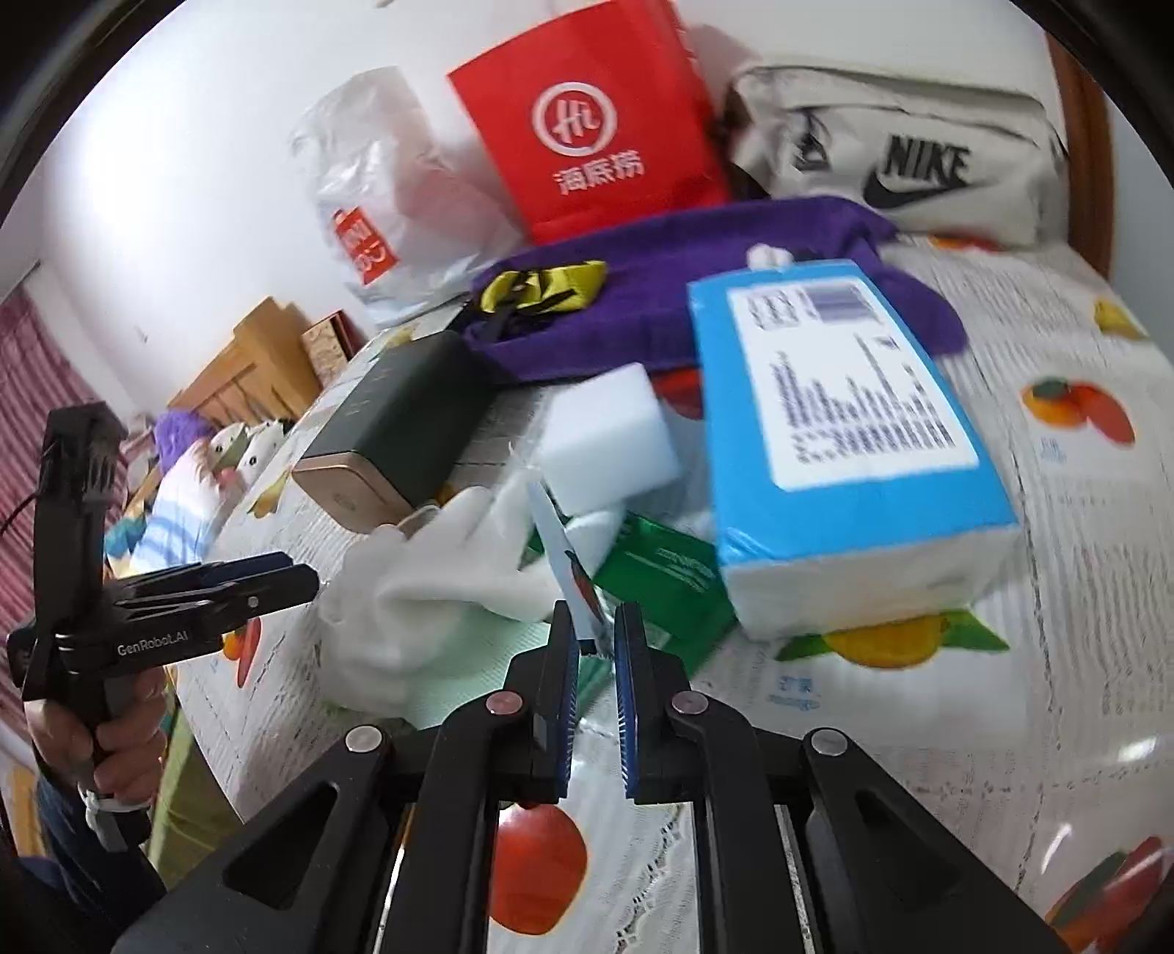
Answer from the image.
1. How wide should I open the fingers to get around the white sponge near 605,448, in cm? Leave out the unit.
4.9
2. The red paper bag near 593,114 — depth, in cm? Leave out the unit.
31.6
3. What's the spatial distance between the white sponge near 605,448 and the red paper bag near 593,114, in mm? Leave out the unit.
383
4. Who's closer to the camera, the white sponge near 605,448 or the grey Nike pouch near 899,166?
white sponge
